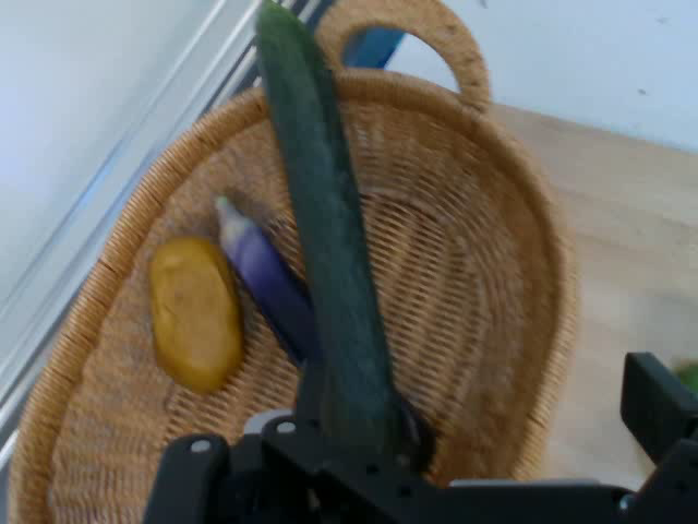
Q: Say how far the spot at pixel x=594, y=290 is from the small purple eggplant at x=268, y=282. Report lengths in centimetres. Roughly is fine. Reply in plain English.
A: Close to 20 centimetres.
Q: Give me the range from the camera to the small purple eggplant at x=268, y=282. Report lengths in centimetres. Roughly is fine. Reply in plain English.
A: It's roughly 41 centimetres from the lens.
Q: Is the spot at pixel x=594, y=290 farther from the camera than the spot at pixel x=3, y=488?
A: No
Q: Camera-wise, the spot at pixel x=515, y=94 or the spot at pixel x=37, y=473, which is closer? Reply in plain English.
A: That's the spot at pixel x=37, y=473.
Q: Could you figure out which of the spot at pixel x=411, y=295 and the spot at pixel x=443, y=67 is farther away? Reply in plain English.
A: Looks like the spot at pixel x=443, y=67.
